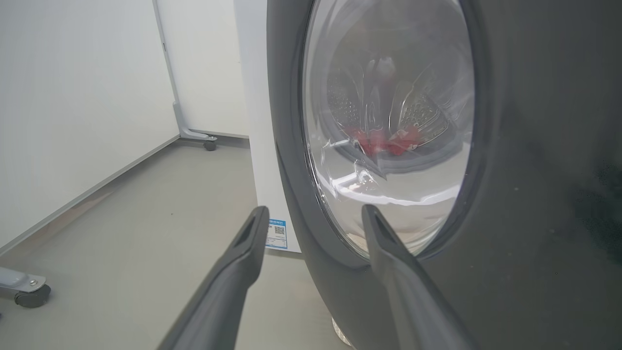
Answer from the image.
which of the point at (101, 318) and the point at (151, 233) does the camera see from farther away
point at (151, 233)

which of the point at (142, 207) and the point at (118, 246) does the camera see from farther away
point at (142, 207)

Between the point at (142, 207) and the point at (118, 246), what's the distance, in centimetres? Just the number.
13.3

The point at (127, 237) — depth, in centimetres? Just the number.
55.9

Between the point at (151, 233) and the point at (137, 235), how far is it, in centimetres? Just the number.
2.9

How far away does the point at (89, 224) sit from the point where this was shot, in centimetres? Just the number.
56.0

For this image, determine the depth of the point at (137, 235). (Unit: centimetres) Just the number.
57.3

